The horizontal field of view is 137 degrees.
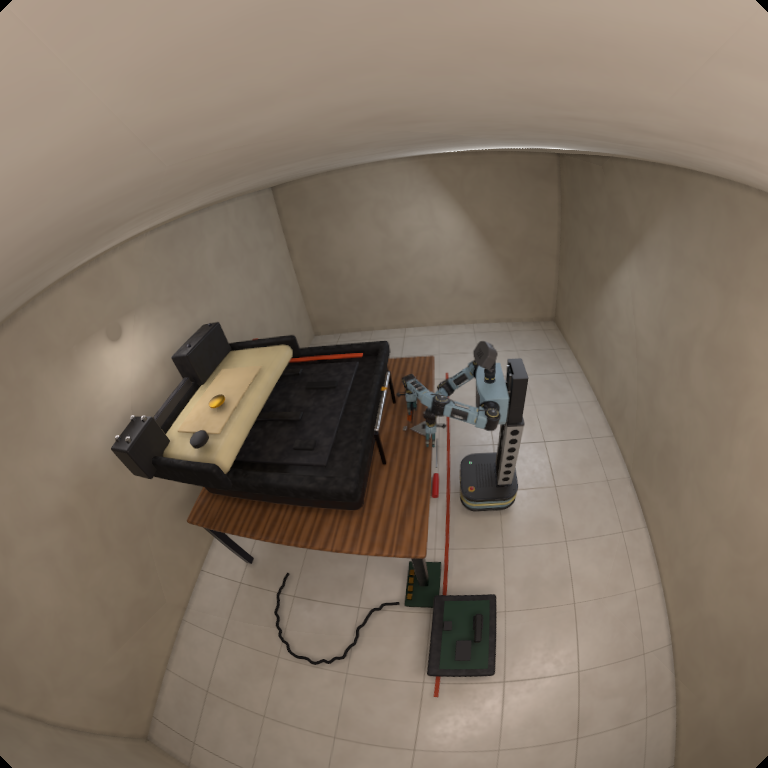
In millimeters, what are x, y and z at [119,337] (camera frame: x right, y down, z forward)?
(-1792, -315, 1651)

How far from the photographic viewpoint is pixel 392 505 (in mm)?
1656

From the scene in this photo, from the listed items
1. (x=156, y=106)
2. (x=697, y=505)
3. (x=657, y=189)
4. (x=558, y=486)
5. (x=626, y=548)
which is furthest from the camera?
(x=558, y=486)

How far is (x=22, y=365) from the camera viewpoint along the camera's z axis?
0.93 m

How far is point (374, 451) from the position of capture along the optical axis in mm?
1980

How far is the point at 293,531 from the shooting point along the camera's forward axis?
63.19 inches

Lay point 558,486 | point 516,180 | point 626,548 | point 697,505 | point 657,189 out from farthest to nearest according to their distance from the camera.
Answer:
point 516,180 > point 558,486 > point 626,548 > point 657,189 > point 697,505

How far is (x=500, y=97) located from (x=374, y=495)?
1766mm

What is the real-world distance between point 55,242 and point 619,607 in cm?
299.0

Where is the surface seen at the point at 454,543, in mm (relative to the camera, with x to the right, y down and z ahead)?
(521, 1178, 2142)

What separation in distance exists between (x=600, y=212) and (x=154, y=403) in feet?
13.71

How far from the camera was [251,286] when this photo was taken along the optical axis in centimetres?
328.6

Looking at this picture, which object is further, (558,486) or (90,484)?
(558,486)

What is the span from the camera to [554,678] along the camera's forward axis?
46.84 inches

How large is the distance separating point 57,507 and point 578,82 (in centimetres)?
245.2

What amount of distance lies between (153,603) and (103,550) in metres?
0.63

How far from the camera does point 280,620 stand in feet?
5.95

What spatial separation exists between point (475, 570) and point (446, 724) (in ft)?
3.70

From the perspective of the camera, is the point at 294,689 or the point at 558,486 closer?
the point at 294,689

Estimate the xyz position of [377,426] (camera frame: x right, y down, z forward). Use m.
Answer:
(-0.035, 0.231, 1.737)

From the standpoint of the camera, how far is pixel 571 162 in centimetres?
255.4

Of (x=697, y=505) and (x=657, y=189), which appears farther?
(x=657, y=189)

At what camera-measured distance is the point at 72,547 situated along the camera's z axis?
108.5 centimetres
